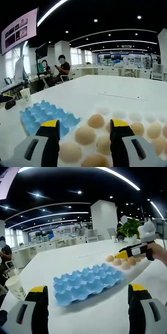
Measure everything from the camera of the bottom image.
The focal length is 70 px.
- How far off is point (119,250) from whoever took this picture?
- 61.6 cm
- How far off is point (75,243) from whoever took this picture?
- 308.5 cm
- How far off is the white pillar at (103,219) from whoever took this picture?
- 337.7 cm
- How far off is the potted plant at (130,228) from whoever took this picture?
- 72.6 cm
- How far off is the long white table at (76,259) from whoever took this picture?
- 53.7 cm
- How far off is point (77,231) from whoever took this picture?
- 365.0 cm
